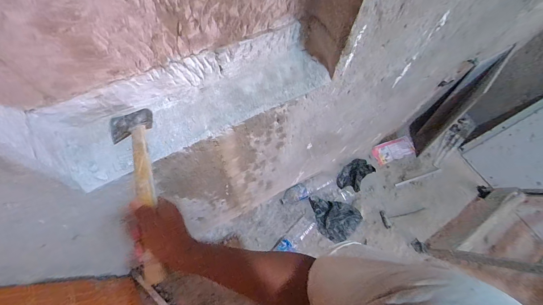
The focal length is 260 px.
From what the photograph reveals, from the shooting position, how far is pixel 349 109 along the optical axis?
80.7 centimetres

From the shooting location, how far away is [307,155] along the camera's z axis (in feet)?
3.23

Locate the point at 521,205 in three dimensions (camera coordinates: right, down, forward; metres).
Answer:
(1.239, 0.265, 1.275)

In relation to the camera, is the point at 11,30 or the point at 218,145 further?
the point at 218,145

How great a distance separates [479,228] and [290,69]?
1.32 metres

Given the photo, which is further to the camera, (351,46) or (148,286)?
(148,286)

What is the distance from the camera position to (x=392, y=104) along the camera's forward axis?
3.280ft

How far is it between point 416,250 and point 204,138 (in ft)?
4.17

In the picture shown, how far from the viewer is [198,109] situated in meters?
0.52

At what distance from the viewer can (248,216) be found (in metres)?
1.37

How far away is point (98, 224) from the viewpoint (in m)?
0.57

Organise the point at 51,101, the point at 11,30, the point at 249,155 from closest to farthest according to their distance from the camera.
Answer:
the point at 11,30 < the point at 51,101 < the point at 249,155

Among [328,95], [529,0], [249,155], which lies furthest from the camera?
[529,0]

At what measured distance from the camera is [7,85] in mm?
356

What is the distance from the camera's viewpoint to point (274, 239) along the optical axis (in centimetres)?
130.1

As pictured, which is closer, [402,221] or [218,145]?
[218,145]

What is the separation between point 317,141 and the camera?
0.90 metres

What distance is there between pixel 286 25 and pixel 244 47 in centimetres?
9.6

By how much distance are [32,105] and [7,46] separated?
10.4 centimetres

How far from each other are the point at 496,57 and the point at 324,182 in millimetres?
942

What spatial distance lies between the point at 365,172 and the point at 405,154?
0.29 meters

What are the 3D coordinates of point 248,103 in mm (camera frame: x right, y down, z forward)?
(-47, -101, 535)

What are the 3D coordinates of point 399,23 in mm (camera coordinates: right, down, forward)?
(255, -257, 513)
